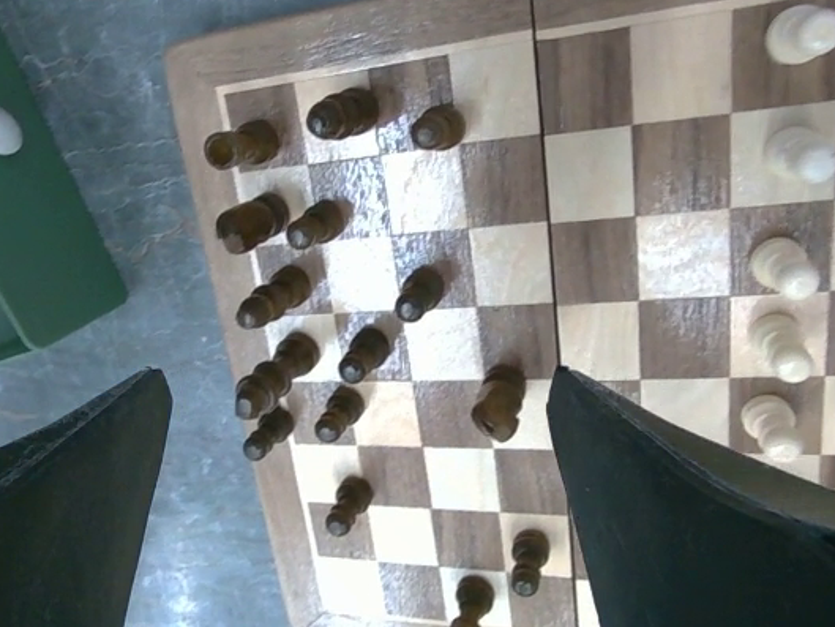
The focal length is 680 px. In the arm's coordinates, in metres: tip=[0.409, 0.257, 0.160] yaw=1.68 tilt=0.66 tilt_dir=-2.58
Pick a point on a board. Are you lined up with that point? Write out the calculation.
Board: at (584, 100)
Going straight down, the gripper lands at: (460, 263)
Gap right in the image ≈ 0.040 m
Gap up in the image ≈ 0.059 m
Image right, in the arm's axes = (cos(yaw), sin(yaw)) = (cos(1.68), sin(1.68)) = (-0.109, 0.994)
Image up, in the arm's axes = (-sin(yaw), cos(yaw)) = (-0.994, -0.109)
Move = gap right × image right + gap up × image up = 0.040 × (-0.109, 0.994) + 0.059 × (-0.994, -0.109) = (-0.063, 0.033) m
Goal = tip + move = (0.409, 0.257) + (-0.063, 0.033) = (0.346, 0.290) m
Length of the move = √((-0.063)² + 0.033²) = 0.071 m
Lined up (within 0.02 m)? 0.071 ≥ 0.02, so no
